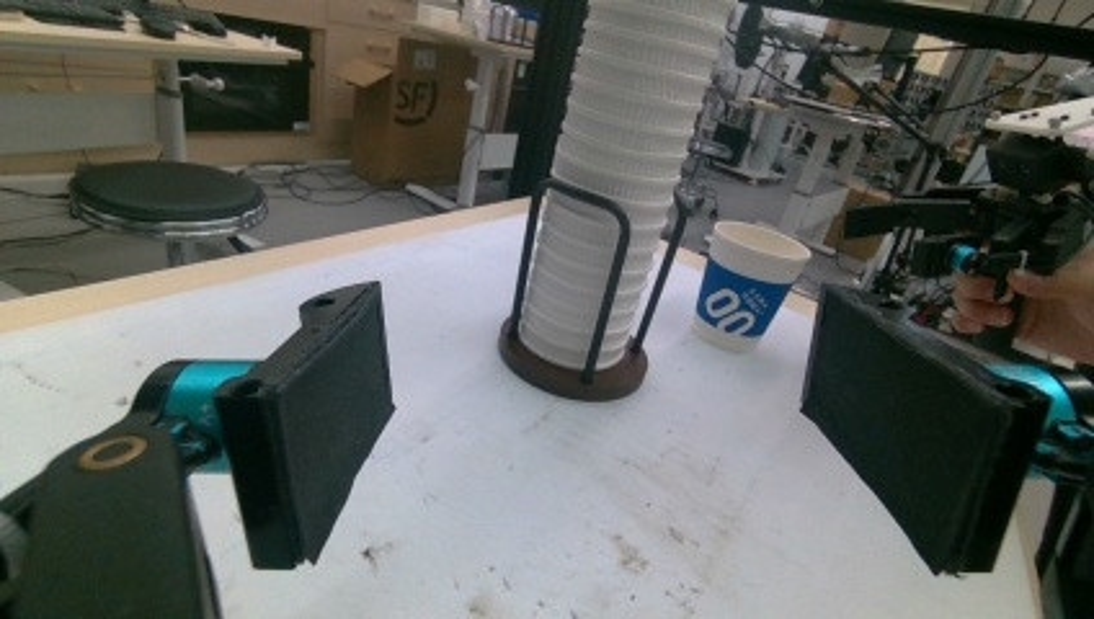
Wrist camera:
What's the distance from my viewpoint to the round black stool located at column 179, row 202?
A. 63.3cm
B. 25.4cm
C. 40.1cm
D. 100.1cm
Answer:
D.
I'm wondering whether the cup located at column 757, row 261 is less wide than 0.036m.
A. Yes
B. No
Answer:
B.
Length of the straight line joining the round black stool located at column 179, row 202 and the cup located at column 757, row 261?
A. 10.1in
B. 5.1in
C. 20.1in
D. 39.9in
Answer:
D.
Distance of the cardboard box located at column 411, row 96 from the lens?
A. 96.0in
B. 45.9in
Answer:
A.
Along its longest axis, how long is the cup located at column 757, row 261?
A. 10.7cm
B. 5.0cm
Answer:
A.
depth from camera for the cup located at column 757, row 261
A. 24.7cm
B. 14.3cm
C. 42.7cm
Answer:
C.
